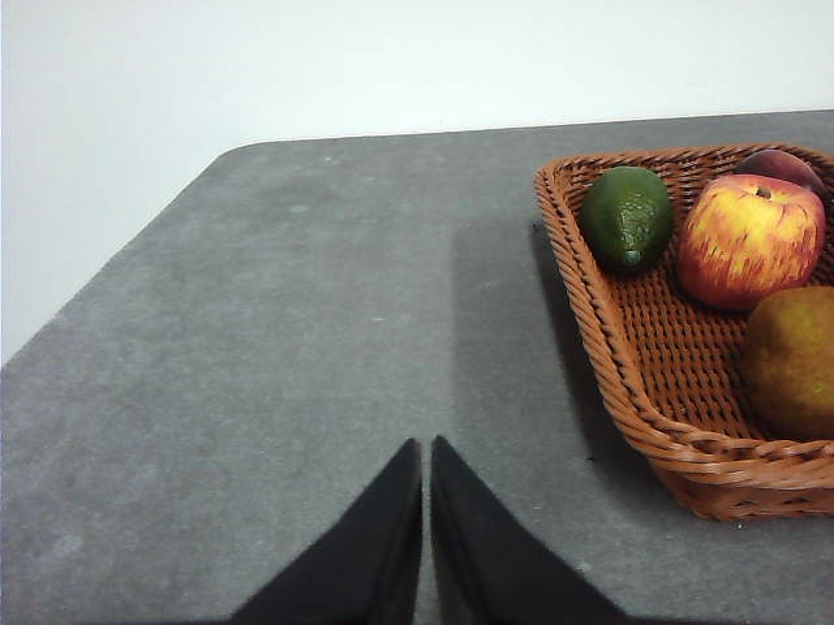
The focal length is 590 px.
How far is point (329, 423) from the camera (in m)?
0.299
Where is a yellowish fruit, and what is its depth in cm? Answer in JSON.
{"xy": [787, 362], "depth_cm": 23.8}
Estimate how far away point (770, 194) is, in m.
0.310
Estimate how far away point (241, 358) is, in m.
0.351
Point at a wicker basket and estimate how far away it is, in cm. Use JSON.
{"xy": [626, 391], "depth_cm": 21.8}
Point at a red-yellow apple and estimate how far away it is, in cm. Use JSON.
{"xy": [751, 238], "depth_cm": 29.9}
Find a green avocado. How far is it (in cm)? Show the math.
Position in the image: (626, 215)
Opposite edges: (606, 171), (651, 267)
Size in pixels = sqrt((651 - 606)^2 + (267 - 171)^2) = 106 px
Real size: about 6.9 cm
Depth = focal length * real size / size in pixels = 590 * 6.9 / 106 = 38.4 cm
